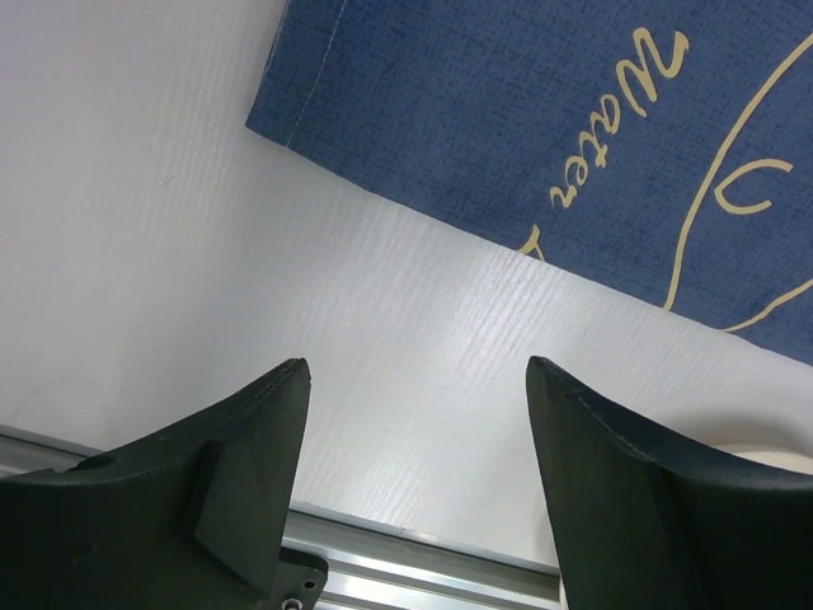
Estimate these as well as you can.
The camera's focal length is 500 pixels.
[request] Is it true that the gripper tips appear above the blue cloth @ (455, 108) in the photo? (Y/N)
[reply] N.
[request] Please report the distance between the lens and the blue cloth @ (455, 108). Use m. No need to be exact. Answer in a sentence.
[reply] The blue cloth is at a depth of 0.22 m.
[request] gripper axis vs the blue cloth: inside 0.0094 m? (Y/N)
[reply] N
